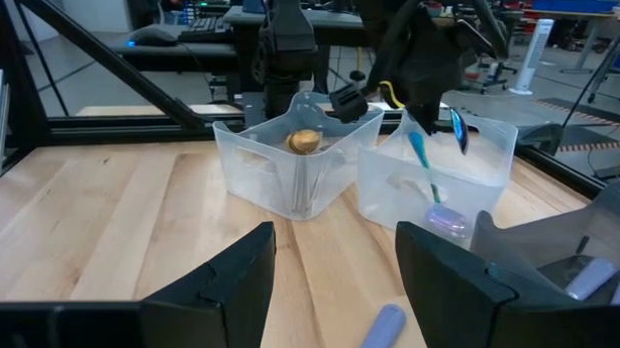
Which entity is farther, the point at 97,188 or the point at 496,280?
the point at 97,188

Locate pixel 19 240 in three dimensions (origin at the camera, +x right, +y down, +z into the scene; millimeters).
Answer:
(-268, 61, 298)

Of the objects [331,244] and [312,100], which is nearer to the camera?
[331,244]

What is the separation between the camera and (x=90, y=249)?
29.3cm

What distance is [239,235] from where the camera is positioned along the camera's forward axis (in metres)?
0.322

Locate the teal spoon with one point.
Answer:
(424, 167)

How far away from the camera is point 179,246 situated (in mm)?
303

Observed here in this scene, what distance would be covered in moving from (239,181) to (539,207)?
36.2 centimetres

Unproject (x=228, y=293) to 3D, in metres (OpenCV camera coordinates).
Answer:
(-0.015, 0.022, 0.060)

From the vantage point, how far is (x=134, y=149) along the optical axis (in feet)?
1.544

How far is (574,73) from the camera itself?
14.684ft

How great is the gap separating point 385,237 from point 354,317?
0.104 metres

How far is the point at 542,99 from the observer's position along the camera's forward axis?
373.0cm

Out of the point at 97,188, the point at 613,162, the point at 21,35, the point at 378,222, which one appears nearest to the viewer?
the point at 378,222

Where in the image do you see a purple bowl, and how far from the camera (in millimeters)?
(445, 220), 296 millimeters

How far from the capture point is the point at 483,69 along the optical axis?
13.918ft

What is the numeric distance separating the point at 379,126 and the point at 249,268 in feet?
1.121

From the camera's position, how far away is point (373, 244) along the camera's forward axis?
320 mm

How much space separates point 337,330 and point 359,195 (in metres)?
0.146
